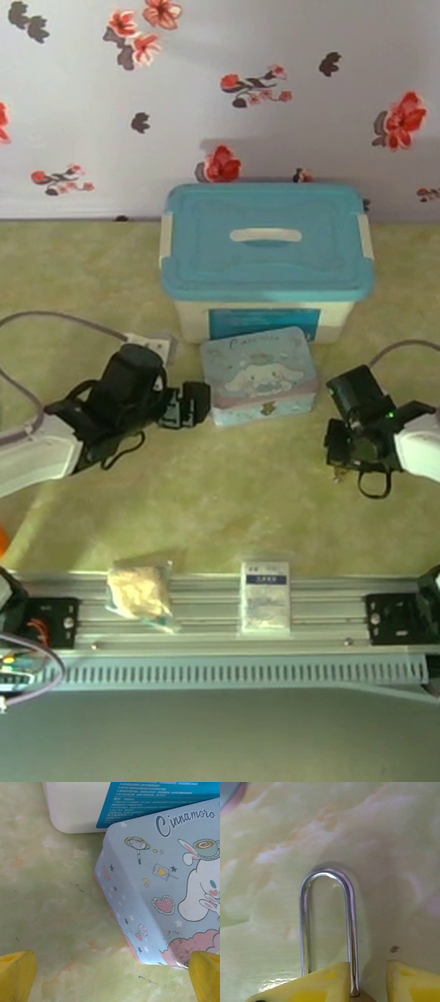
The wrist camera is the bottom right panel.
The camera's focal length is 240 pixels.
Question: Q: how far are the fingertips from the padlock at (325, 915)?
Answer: 3.0 cm

